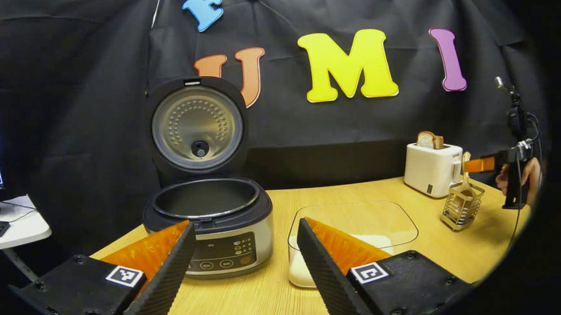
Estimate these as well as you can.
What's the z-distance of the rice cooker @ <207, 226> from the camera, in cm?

25.2

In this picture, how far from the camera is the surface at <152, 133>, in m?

0.376

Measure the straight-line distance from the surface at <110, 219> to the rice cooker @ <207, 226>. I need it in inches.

31.4

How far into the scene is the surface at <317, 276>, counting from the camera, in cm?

10.1

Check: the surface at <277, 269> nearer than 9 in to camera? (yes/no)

No

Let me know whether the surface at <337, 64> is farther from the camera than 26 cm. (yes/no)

Yes

